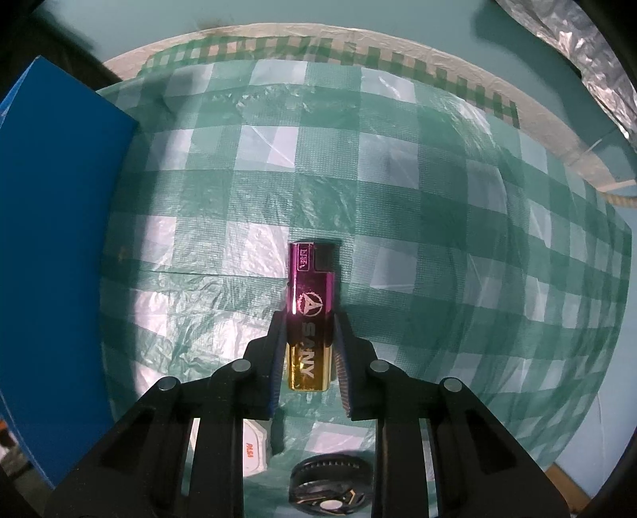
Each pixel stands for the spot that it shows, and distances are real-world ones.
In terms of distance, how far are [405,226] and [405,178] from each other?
2.7cm

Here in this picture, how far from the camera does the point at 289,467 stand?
128mm

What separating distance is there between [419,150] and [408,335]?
0.346 feet

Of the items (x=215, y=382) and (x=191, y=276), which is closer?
(x=215, y=382)

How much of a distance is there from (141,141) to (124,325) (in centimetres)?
13.2

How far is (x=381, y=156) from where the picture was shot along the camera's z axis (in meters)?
0.123

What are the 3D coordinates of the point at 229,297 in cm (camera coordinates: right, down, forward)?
(-4.4, 2.2, 12.9)

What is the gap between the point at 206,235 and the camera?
0.425 feet

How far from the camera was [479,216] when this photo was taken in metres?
0.120

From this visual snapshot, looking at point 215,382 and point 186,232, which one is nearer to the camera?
point 215,382

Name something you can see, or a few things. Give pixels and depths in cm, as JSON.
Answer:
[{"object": "lighter", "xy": [311, 315], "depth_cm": 11.4}, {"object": "green-and-white checked tablecloth", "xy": [398, 199], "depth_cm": 12.3}]

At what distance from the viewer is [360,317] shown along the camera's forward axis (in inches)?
4.95

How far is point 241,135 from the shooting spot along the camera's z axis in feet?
0.418

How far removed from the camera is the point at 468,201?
0.120 metres

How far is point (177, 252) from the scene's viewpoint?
0.429 feet

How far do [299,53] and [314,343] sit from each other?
17.9 cm

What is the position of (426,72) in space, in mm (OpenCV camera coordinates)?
(80, -127, 118)
